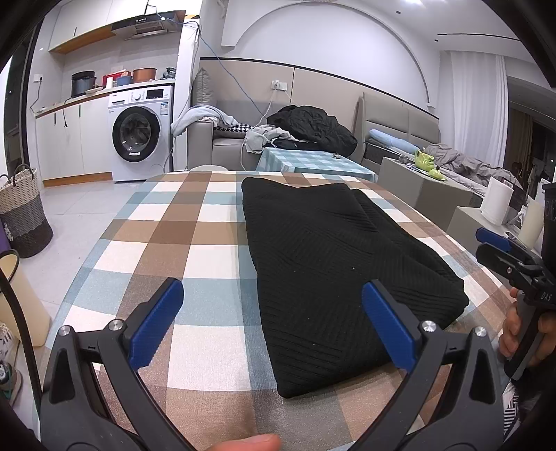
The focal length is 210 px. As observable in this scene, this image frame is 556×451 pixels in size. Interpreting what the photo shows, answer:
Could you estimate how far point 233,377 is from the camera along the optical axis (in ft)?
0.43

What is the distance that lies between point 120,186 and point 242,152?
4.075 feet

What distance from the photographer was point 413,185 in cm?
77.6

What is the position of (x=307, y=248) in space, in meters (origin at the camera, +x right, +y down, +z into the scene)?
(0.046, 0.039, 0.266)

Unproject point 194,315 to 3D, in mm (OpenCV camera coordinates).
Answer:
(-75, 94, 183)

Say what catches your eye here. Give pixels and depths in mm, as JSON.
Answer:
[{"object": "black ribbed knit garment", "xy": [333, 263], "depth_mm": 250}, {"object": "checked tablecloth", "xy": [194, 222], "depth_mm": 342}]

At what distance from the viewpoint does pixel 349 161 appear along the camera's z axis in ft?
4.91

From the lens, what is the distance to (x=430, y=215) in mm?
782

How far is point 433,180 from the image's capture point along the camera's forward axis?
0.73 meters

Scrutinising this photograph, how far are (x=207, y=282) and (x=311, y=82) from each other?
2.82m

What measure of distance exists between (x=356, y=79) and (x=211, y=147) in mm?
2337

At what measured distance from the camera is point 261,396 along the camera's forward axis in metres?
0.12

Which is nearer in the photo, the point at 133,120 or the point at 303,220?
the point at 303,220

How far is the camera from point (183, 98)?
158.3 centimetres

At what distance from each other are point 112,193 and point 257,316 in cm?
199.9

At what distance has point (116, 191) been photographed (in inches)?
61.98

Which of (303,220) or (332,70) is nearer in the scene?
(303,220)

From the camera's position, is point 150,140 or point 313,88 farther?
point 313,88
